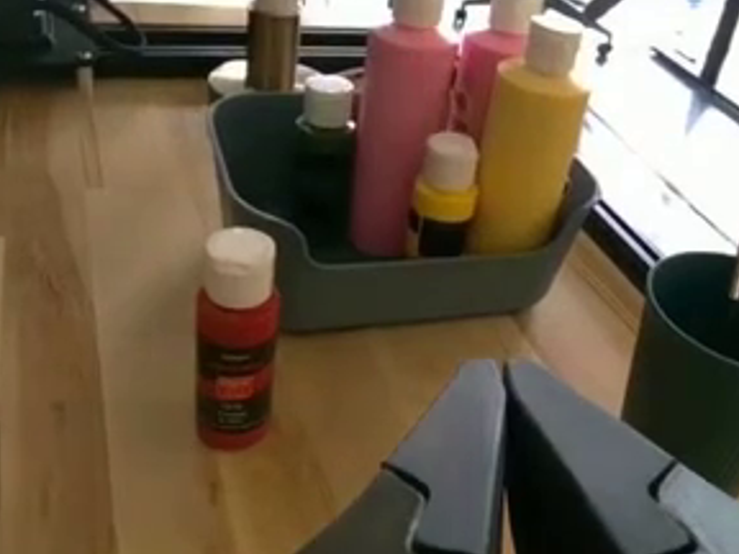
Of the spot at pixel [614, 250] and the spot at pixel [245, 524], the more distant from the viewpoint is the spot at pixel [614, 250].
Seen from the camera, the spot at pixel [34, 488] lies at a depth of 0.352 m.
The photo places the spot at pixel [65, 214] at a depth of 0.515 m.
The range from the camera to the spot at pixel [524, 234] is 0.453 m.
Relative to the camera, the spot at pixel [427, 391] sits at a depth of 0.423 m.
The estimated depth of the spot at pixel [114, 283] from the camera is 0.467 m.
